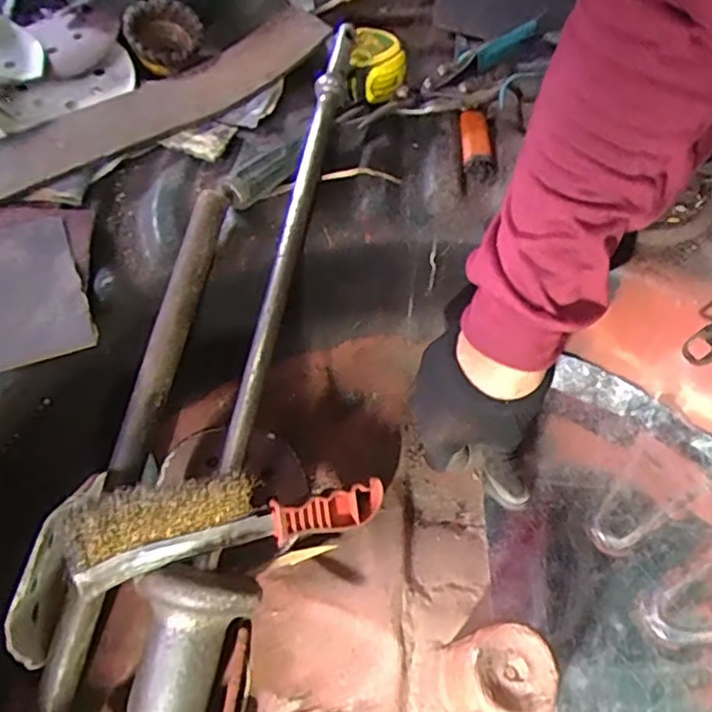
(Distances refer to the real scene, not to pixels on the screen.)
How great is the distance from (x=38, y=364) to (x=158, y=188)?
17.4 cm

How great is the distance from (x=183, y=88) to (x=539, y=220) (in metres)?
0.344

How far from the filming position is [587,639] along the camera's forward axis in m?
0.409

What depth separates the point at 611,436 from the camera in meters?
0.523

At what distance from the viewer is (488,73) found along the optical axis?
58.7cm

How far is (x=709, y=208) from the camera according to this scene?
0.501m

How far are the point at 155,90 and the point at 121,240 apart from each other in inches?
6.69

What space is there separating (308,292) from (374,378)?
10.5 centimetres

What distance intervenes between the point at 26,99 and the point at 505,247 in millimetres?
438

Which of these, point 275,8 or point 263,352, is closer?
point 263,352

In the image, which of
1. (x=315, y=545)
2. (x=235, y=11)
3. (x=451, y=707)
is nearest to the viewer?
(x=451, y=707)

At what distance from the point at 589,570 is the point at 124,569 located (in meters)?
0.317

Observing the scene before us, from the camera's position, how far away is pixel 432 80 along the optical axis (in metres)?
0.539

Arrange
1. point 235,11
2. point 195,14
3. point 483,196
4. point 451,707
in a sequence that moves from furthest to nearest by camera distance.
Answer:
point 235,11, point 195,14, point 483,196, point 451,707

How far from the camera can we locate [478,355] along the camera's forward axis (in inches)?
16.63

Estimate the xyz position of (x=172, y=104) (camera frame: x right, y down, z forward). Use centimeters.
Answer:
(-15.6, -21.3, 52.5)

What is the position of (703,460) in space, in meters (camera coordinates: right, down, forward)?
(0.281, 0.085, 0.499)

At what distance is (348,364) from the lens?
560 mm

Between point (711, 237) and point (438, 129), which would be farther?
point (438, 129)

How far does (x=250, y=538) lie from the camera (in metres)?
0.408

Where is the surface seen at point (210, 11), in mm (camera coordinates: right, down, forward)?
(-141, -333, 599)

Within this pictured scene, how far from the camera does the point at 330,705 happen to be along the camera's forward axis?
397 millimetres

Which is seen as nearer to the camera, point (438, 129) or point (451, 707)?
point (451, 707)
